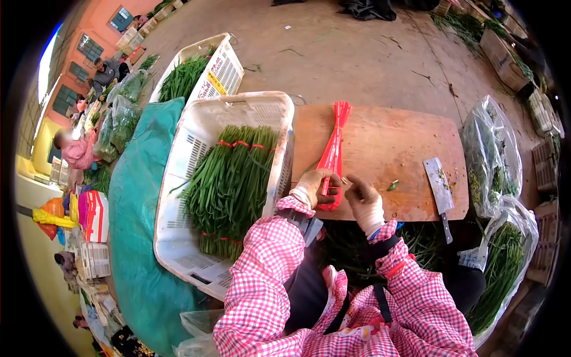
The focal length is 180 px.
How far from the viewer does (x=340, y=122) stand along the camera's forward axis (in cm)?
52.7

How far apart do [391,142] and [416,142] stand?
3.60 inches

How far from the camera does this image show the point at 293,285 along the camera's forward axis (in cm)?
33.6

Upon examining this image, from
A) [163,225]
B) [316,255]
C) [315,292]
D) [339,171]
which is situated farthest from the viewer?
[316,255]

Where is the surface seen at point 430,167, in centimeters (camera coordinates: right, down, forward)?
(42.6, -4.0, 45.3)

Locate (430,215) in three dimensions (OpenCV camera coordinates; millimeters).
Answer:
(410, 106, 429)

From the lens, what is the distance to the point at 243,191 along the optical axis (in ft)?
2.115

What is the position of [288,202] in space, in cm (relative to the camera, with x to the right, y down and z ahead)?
(-1.1, 4.1, 35.0)

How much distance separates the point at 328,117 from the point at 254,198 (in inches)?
14.82

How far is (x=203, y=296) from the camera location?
0.528 meters

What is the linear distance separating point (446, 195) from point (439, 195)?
30 millimetres

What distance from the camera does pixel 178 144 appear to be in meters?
0.591

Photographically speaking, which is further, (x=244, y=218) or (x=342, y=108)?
(x=244, y=218)

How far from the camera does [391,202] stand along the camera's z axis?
1.530 ft

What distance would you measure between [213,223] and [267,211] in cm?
30.6

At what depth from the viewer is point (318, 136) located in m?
0.546

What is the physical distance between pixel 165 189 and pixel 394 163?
779 millimetres

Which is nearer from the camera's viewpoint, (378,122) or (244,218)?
(378,122)

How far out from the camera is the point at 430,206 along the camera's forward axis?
43.5 centimetres

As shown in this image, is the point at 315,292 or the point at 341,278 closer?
the point at 315,292

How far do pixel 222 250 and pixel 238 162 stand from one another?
0.399 metres

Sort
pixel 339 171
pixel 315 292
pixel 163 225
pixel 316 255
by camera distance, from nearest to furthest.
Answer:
pixel 315 292, pixel 339 171, pixel 163 225, pixel 316 255

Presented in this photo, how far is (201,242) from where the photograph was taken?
28.57 inches
